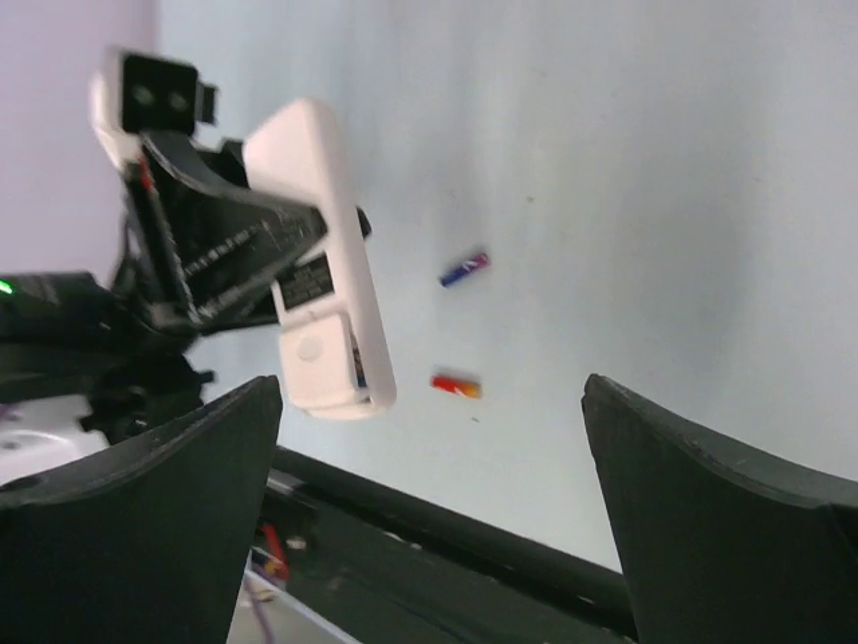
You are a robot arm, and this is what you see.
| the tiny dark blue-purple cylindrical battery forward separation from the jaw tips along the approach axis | 206 mm |
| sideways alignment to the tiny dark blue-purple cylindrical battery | 30 mm to the right |
